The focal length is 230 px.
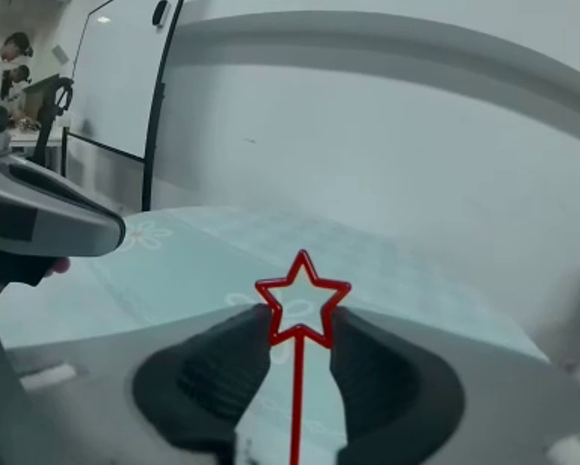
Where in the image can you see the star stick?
(296,443)

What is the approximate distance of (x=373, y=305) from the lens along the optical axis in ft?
1.426

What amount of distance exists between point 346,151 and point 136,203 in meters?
1.327

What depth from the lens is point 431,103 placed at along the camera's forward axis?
64.0 cm

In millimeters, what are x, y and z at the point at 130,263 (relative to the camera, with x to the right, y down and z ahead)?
(-306, 68, 399)

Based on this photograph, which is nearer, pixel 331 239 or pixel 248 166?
pixel 331 239

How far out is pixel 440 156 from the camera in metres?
0.681

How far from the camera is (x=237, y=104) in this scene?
0.935 meters

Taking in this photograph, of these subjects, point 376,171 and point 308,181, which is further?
point 308,181

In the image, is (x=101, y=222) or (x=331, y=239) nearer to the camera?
(x=101, y=222)

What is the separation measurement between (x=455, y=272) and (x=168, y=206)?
1474mm

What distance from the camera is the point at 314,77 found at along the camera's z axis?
0.773m

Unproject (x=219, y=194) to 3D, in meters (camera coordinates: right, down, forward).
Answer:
(-0.349, -0.184, 1.095)

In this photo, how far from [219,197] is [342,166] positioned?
0.617 metres

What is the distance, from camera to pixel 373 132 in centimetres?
75.0

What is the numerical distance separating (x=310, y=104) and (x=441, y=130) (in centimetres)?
51.2

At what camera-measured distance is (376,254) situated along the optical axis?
665 millimetres

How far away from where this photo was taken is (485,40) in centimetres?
40.4
